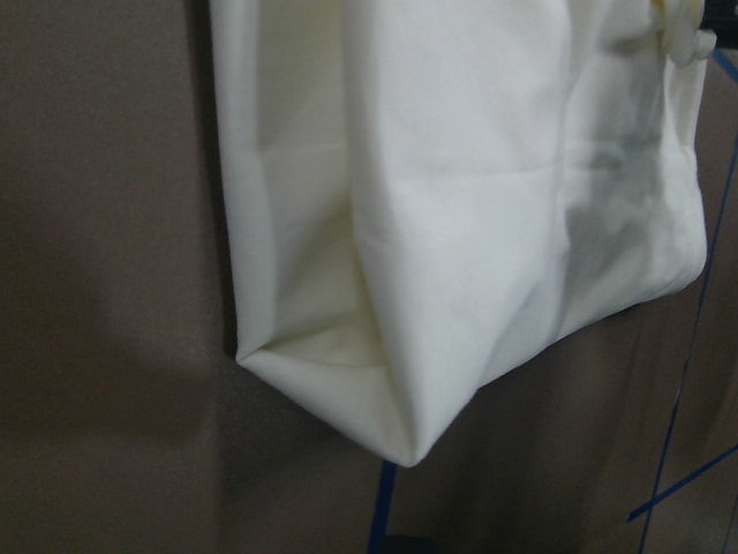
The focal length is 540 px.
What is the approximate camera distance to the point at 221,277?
6.82 inches

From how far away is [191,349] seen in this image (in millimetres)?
171

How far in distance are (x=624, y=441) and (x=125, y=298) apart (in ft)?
1.388

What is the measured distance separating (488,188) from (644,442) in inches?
15.76

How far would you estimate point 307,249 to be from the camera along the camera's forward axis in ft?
0.592

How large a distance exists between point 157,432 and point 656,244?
0.309m

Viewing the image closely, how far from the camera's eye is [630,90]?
30.0 cm

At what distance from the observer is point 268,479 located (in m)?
0.202

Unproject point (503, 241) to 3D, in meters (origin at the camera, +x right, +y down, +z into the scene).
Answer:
(0.046, -0.013, 0.184)

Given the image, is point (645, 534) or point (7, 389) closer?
point (7, 389)

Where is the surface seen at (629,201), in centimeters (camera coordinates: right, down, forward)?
(15.6, -4.7, 32.2)

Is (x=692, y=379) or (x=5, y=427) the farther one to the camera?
(x=692, y=379)

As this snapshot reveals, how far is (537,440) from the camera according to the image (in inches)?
13.40

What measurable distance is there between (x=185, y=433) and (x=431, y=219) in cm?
10.5

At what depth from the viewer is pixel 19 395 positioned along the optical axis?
0.141 metres

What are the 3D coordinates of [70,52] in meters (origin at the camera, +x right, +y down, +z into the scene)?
(-0.074, -0.056, 0.132)

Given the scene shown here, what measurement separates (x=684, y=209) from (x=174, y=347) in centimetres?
33.4

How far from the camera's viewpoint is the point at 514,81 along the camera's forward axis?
180 mm

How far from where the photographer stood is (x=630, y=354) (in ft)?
1.366

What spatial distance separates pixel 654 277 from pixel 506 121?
215mm

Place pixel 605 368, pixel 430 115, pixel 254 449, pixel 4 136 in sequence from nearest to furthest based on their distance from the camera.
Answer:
pixel 4 136 → pixel 430 115 → pixel 254 449 → pixel 605 368

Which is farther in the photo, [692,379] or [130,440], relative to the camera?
[692,379]

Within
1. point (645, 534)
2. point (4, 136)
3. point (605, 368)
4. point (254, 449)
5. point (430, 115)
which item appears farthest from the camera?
point (645, 534)
